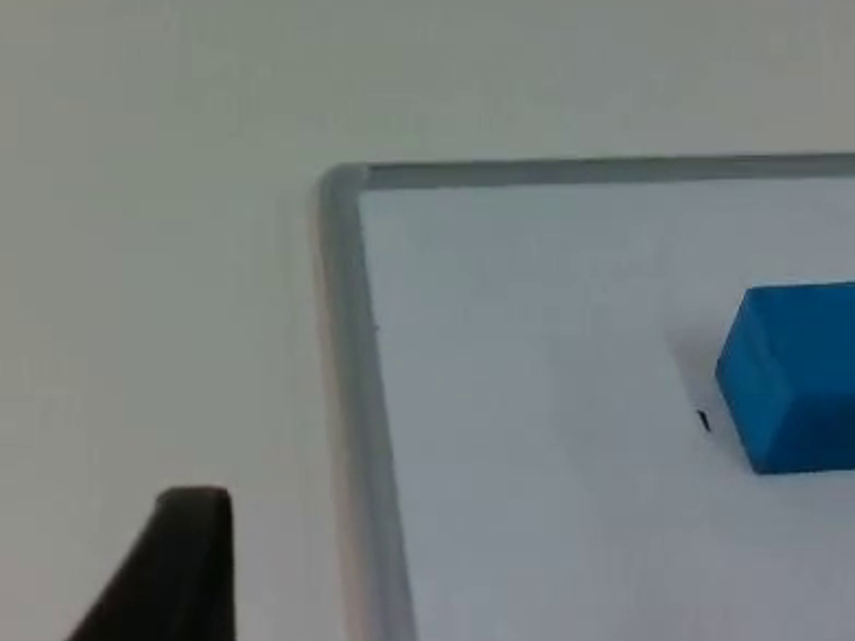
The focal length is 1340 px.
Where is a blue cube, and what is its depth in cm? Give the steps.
Position in the image: (821, 373)
Endpoints: (816, 282), (827, 470)
Size in pixels = √((827 - 816)² + (470 - 282)²) = 188 px
Actual size ≈ 6.8 cm
Depth = focal length · actual size / size in pixels = 1340 · 6.8 / 188 = 48.5 cm
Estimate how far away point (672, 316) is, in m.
0.552
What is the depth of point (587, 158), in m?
0.620
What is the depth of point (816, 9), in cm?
72.4
